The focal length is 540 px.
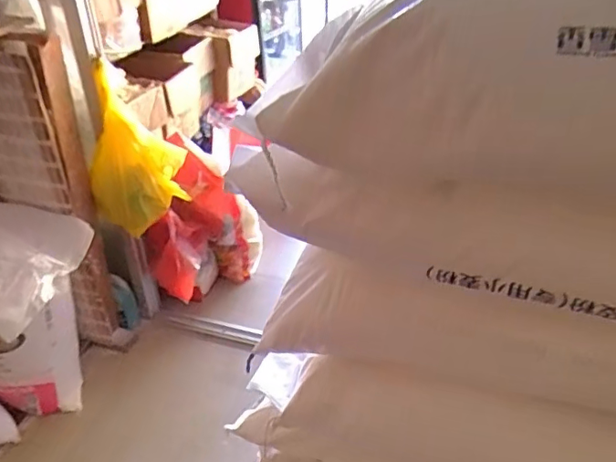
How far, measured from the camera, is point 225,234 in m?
1.988

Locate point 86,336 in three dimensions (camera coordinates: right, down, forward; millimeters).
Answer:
(-748, 355, 1810)

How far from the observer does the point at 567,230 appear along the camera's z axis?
418 millimetres

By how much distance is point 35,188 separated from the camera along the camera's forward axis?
1525mm

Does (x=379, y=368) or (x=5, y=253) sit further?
(x=5, y=253)

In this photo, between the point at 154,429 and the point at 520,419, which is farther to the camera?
the point at 154,429

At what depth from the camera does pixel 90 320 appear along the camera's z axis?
1735 mm

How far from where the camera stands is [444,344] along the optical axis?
20.13 inches

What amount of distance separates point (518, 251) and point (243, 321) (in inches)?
64.27

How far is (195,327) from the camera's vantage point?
2.000m

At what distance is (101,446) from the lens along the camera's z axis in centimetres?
165.8

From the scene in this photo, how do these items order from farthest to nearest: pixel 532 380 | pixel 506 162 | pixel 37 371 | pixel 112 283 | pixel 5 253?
pixel 112 283
pixel 37 371
pixel 5 253
pixel 532 380
pixel 506 162

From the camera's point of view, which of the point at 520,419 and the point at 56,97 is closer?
the point at 520,419

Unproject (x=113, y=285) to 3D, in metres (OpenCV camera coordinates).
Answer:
(-0.657, 0.184, 1.817)

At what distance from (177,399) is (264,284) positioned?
21.59 inches

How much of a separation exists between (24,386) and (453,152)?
1.624 m

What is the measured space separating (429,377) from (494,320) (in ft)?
0.332

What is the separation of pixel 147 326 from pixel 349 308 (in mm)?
1626

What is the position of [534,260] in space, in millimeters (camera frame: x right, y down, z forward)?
(182, 24, 439)

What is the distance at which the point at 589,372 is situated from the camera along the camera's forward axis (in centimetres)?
45.7

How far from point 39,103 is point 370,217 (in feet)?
4.068

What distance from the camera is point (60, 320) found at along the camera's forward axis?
63.04 inches

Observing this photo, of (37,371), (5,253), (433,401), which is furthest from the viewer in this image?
(37,371)
